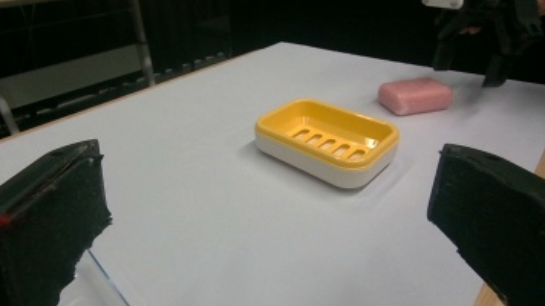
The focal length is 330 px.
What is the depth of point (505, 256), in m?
0.069
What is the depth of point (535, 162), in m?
0.325
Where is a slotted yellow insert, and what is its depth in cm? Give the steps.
Location: (328, 136)
Endpoints: (266, 115), (388, 152)
Size in the image = √((388 − 266)² + (152 − 115)²) = 127 px
Actual size ≈ 13.2 cm
Distance = focal length × actual size ÷ size in the image = 330 × 13.2 ÷ 127 = 34.3 cm
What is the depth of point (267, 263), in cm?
24.3
